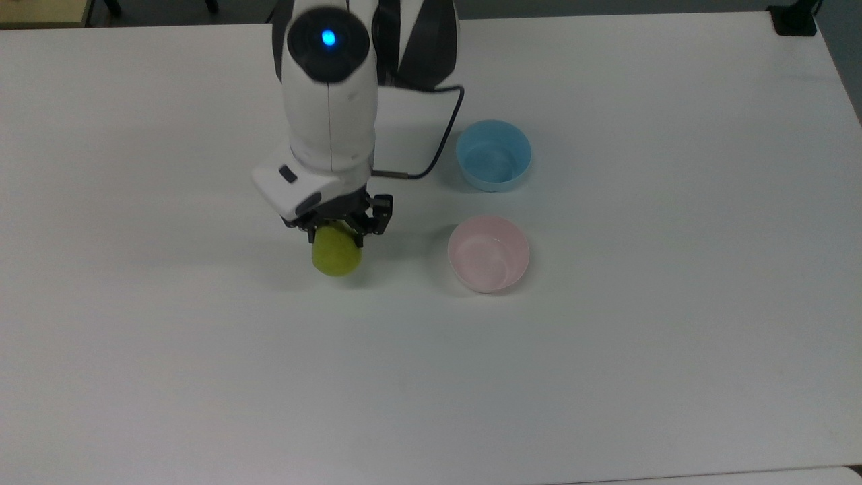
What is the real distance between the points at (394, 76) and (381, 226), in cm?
21.8
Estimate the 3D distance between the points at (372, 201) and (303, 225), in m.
0.102
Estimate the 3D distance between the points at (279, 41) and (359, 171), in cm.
14.6
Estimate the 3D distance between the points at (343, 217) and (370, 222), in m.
0.055
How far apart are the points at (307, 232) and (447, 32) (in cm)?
33.1
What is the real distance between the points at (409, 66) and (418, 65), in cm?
0.9
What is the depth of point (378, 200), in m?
0.734
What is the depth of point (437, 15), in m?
0.580
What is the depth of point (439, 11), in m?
0.580
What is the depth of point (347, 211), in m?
0.690
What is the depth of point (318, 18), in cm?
51.2
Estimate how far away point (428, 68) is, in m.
0.593
